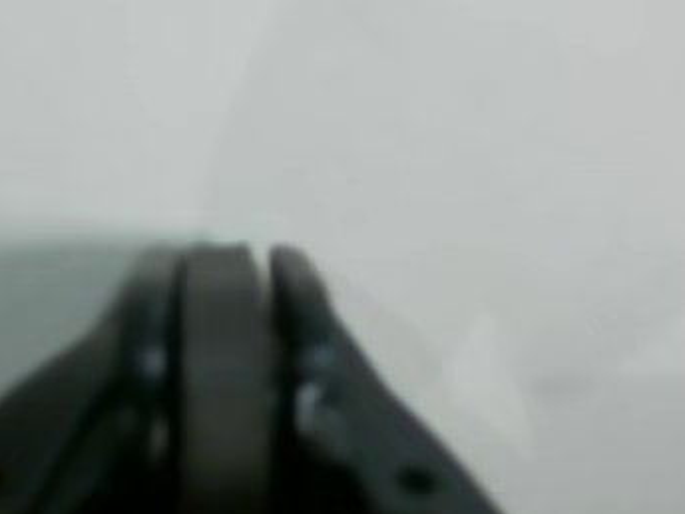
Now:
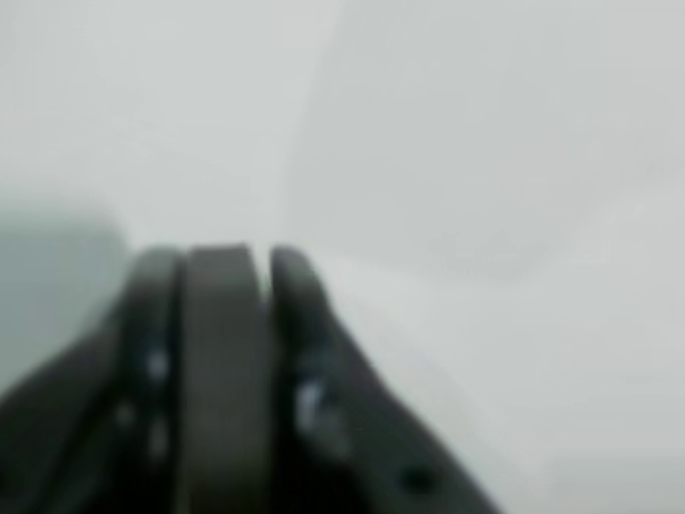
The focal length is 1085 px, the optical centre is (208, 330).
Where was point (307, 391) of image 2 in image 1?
on the gripper
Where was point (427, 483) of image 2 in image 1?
on the gripper
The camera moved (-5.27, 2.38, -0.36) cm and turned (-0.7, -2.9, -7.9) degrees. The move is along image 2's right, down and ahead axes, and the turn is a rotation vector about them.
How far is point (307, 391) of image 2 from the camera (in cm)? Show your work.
In image 1: it moves with the camera, so can't triangulate
Depth by eye ~ 9.6 cm
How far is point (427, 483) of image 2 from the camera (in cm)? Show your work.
In image 1: it moves with the camera, so can't triangulate
Depth by eye ~ 8.6 cm
